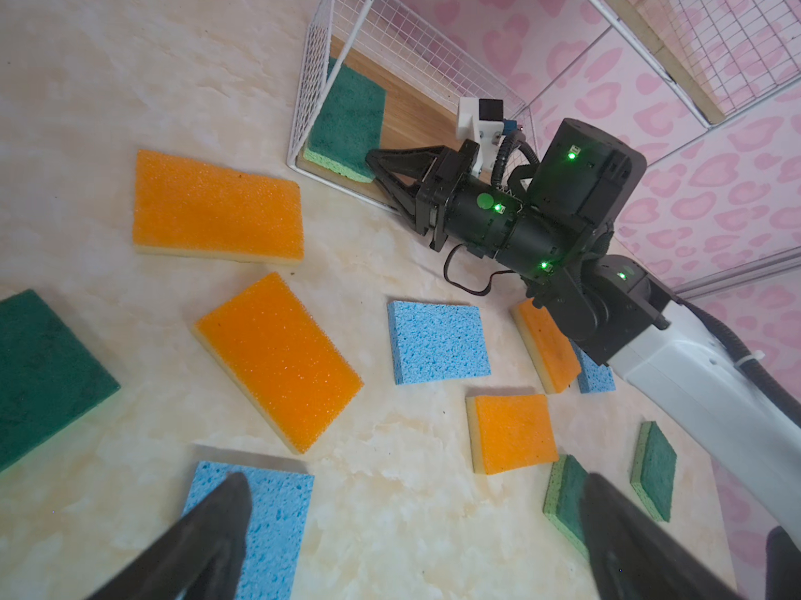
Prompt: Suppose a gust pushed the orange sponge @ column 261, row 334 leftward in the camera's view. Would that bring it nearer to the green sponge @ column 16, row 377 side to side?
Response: yes

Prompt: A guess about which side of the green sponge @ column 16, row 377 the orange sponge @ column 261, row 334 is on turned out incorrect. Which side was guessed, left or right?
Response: left

